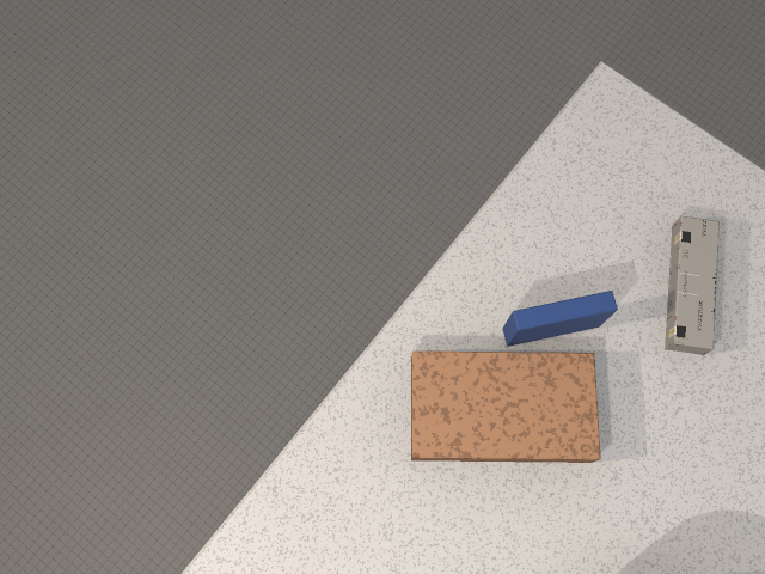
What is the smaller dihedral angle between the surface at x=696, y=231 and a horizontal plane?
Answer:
0°.
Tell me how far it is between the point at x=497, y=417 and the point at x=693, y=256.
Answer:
15 cm.
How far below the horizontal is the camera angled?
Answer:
74°.
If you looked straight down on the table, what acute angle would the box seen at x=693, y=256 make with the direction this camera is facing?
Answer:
9°.
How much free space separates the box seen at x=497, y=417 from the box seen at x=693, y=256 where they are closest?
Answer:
5 cm.
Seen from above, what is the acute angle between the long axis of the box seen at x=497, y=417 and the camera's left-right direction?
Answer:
1°.
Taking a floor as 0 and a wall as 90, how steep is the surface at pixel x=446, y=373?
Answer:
0°.
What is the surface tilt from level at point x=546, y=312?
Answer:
1°.
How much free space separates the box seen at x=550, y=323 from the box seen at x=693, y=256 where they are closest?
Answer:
4 cm.
